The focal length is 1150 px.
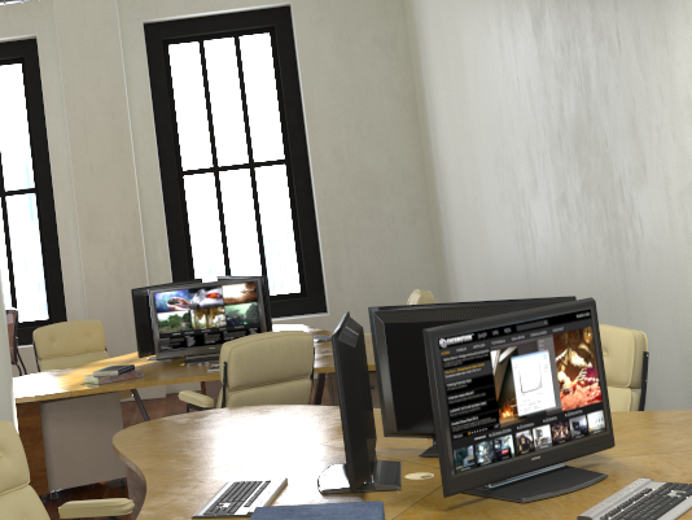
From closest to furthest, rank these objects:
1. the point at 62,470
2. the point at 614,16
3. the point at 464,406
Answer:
the point at 464,406 → the point at 614,16 → the point at 62,470

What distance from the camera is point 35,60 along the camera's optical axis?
12011 mm

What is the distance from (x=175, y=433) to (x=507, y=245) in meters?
4.69

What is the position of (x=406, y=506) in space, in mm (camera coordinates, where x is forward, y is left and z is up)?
(3773, -174, -766)

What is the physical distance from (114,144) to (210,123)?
1.17m

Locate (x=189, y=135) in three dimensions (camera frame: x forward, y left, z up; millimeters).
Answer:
(19551, 2650, 2124)

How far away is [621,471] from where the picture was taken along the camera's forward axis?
4.04 m

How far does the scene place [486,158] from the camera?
32.0 ft

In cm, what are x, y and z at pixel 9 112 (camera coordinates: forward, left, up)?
(1830, 551, 242)

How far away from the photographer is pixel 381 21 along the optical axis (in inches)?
483

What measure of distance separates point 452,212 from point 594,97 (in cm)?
426

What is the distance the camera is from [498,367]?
3.83m

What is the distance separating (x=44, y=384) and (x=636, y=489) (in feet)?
16.0

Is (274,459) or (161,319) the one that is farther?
(161,319)

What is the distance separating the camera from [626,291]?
23.1 feet

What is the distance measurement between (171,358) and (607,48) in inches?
140

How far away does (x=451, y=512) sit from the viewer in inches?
144

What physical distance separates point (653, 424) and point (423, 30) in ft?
24.1

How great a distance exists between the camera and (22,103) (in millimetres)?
18388

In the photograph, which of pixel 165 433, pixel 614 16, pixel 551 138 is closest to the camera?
pixel 165 433

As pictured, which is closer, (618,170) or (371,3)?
(618,170)

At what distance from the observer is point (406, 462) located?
4411 millimetres

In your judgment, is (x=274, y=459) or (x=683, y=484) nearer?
(x=683, y=484)
